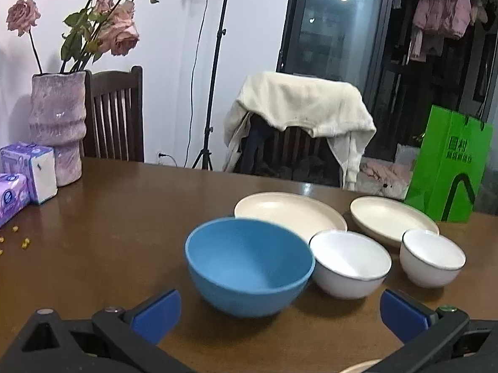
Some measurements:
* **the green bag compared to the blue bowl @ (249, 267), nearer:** The blue bowl.
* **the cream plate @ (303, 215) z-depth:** 61.8 centimeters.
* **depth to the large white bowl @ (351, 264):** 45.6 centimeters.
